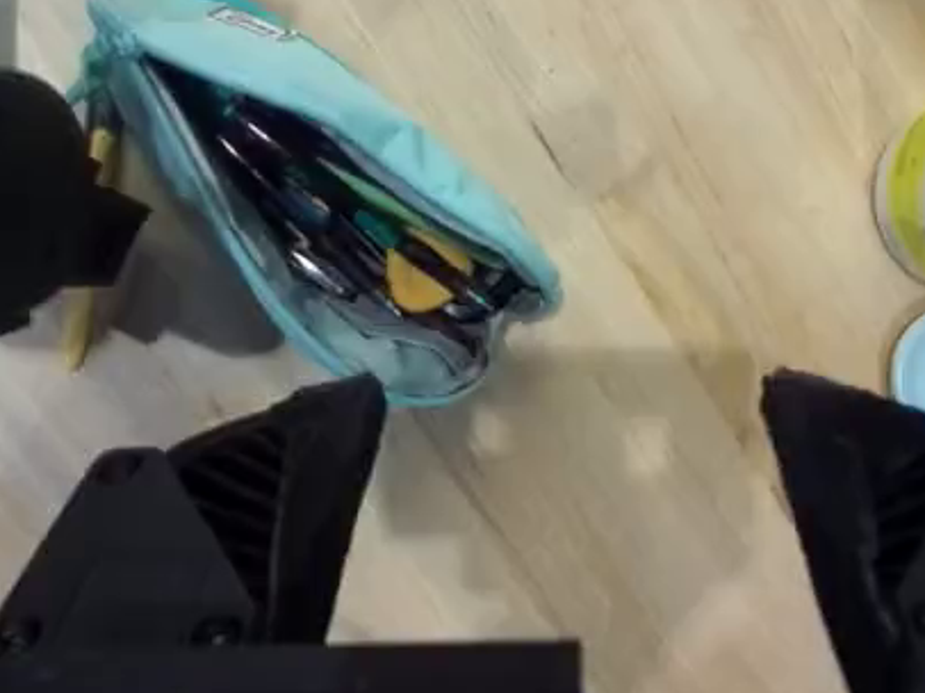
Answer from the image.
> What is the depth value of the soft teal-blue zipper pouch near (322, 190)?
38.0 cm
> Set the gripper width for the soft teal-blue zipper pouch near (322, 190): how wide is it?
9.2 cm
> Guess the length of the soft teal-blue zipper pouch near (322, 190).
21.8 cm
